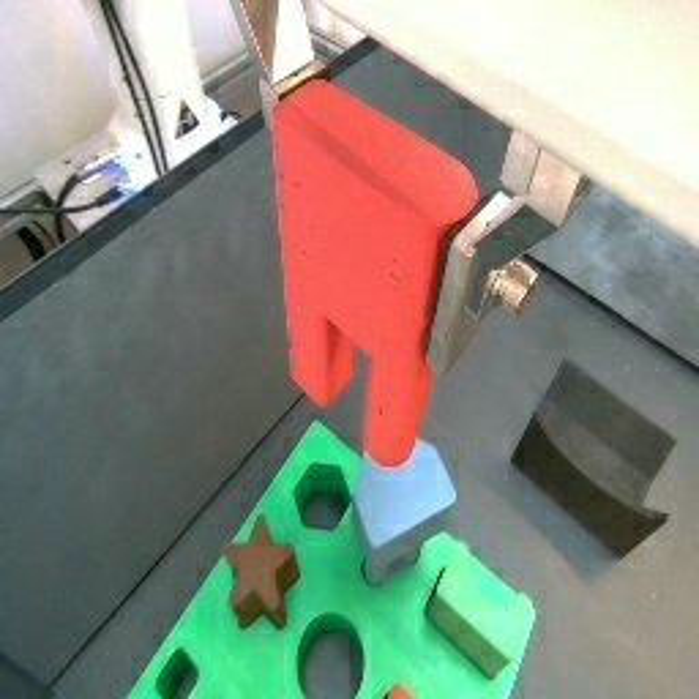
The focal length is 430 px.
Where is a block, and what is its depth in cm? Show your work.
Position in the image: (397, 511)
Endpoints: (355, 520), (454, 502)
Size in the image = √((454 - 355)² + (520 - 502)²) = 101 px
Physical size ≈ 6.6 cm
Distance = focal length × physical size / size in the image = 430 × 6.6 / 101 = 28.1 cm
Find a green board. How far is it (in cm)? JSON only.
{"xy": [391, 629], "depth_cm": 33.8}
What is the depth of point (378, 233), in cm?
12.7
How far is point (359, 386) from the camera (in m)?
0.508
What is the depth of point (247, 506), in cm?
43.9
